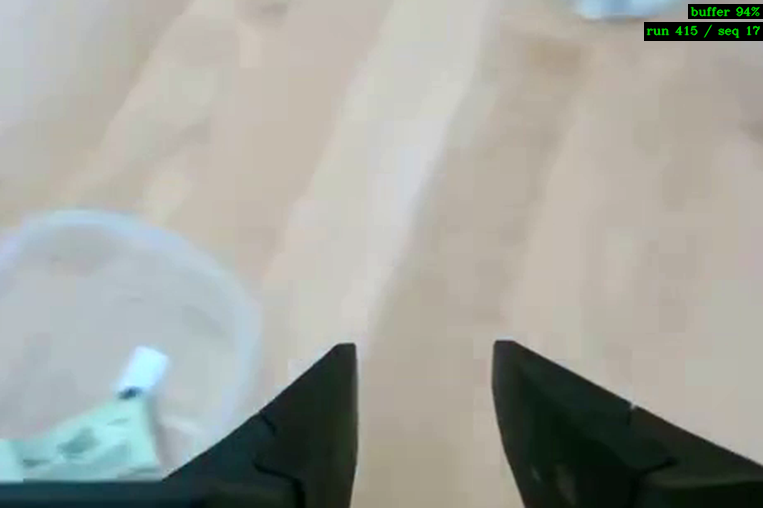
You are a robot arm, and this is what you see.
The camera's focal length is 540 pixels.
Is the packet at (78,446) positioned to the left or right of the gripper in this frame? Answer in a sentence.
From the hand's current position, the packet at (78,446) is to the left.
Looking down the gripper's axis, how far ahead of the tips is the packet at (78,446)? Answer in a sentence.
The approach depth from the fingertips to the packet at (78,446) is about 6.1 cm.
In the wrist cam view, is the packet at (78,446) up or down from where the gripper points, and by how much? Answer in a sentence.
In the wrist view, the vertical jog that puts the tool tip in line with the packet at (78,446) is 7.1 cm down.
